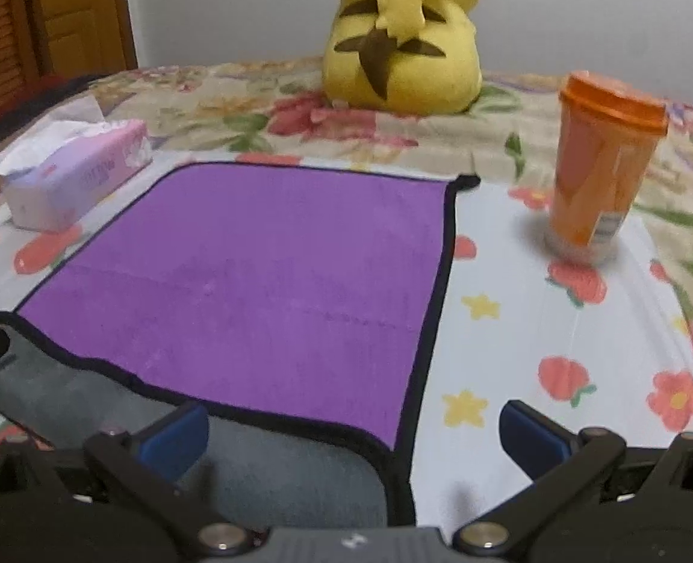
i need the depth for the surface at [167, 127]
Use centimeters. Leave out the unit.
63.1
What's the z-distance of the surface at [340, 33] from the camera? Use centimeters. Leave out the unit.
57.8
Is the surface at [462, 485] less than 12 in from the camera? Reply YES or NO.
YES.
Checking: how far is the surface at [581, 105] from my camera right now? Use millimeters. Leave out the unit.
243
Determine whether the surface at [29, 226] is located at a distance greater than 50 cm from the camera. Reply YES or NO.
NO.
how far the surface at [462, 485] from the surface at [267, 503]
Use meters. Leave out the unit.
0.087
